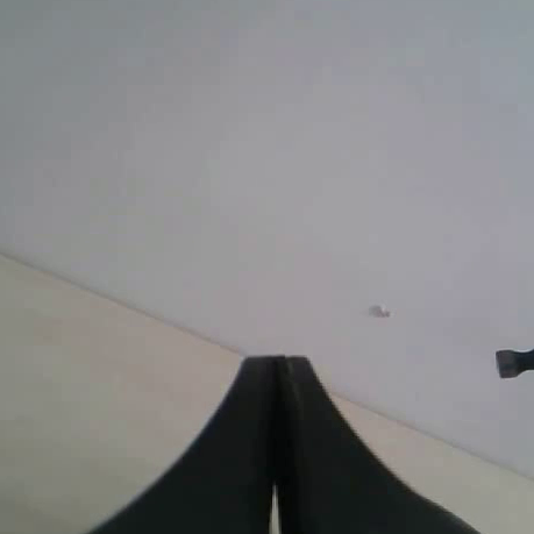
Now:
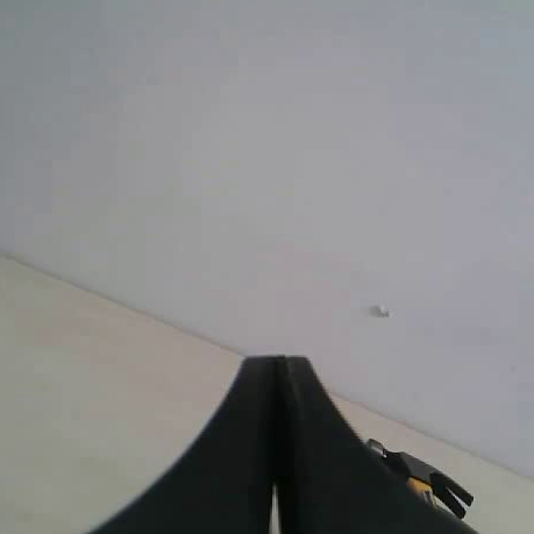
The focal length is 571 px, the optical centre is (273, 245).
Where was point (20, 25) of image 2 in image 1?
[20, 24]
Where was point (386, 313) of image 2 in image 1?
[387, 313]
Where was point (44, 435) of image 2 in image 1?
[45, 435]
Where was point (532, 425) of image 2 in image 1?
[531, 424]
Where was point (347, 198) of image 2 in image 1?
[347, 198]
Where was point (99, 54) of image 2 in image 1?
[99, 53]
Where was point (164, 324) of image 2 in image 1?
[164, 323]
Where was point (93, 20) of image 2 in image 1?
[94, 20]
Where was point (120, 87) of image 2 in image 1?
[120, 87]
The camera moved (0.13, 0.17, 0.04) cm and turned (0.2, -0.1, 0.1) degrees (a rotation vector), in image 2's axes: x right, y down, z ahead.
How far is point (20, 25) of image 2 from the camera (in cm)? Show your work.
Match in image 1: (20, 24)
Lens distortion: small
Without the rotation = (20, 24) rotated by (-0.2, 0.1, -0.1) degrees = (21, 27)
Shift in y = 27 - 25 = 2 px, too small to triangulate
Estimated depth ≈ 57.4 cm
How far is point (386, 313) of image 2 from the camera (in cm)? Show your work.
Match in image 1: (387, 313)
Lens distortion: small
Without the rotation = (387, 313) rotated by (-0.2, 0.1, -0.1) degrees = (388, 315)
Shift in x = 388 - 386 = 2 px, too small to triangulate
Estimated depth ≈ 62.8 cm
